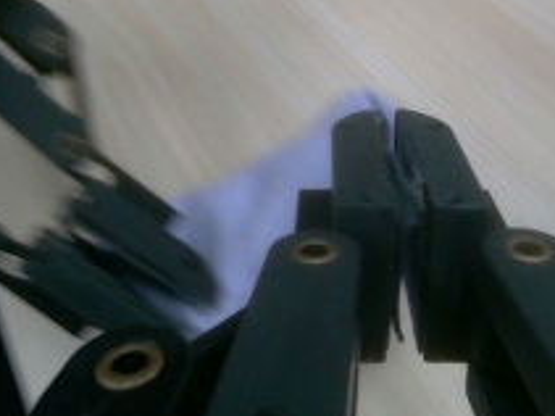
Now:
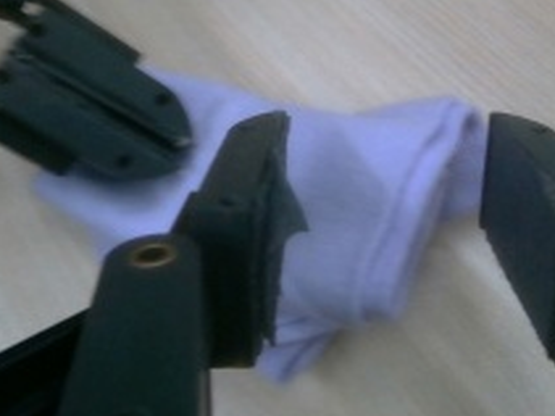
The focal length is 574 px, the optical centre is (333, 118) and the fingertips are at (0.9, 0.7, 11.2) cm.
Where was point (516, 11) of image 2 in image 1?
[525, 91]
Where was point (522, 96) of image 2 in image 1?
[526, 166]
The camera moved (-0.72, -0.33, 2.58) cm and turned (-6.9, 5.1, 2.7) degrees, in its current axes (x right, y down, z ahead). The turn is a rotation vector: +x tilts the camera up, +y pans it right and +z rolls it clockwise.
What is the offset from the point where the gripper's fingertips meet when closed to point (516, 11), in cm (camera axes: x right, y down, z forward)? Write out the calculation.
In image 1: (525, 91)
Lens distortion: small
With the camera's turn undone = (525, 91) rotated by (6.9, -5.1, -2.7) degrees = (469, 15)
Shift in x = 469 - 516 = -47 px
Pixels from centre = 469 - 333 = 136 px
Depth = (focal length × move right - pixels from centre × move ahead) / shift = (574 × (-0.72) - 136 × 2.58) / (-47) = (-413.28 - 350.88) / (-47) = -764.16 / (-47) = 16.3 cm
Right of the camera = (x - centre x) × depth / focal length = (516 - 333) × 16.3 / 574 = 5.2 cm
Down from the camera = (y - centre y) × depth / focal length = (11 - 118) × 16.3 / 574 = -3.0 cm
From the fingertips = (right, down, depth) - fingertips = (5.2, -3.0, 16.3) - (0.9, 0.7, 11.2) = (4.3, -3.7, 5.1) cm
Between the fingers? no
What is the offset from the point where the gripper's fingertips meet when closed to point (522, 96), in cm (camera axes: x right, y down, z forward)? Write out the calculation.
In image 1: (526, 166)
Lens distortion: small
With the camera's turn undone = (526, 166) rotated by (6.9, -5.1, -2.7) degrees = (471, 89)
Shift in x = 471 - 522 = -51 px
Pixels from centre = 471 - 333 = 138 px
Depth = (focal length × move right - pixels from centre × move ahead) / shift = (574 × (-0.72) - 138 × 2.58) / (-51) = (-413.28 - 356.04) / (-51) = -769.32 / (-51) = 15.1 cm
Right of the camera = (x - centre x) × depth / focal length = (522 - 333) × 15.1 / 574 = 5.0 cm
Down from the camera = (y - centre y) × depth / focal length = (96 - 118) × 15.1 / 574 = -0.6 cm
From the fingertips = (right, down, depth) - fingertips = (5.0, -0.6, 15.1) - (0.9, 0.7, 11.2) = (4.1, -1.3, 3.9) cm
Between the fingers? no
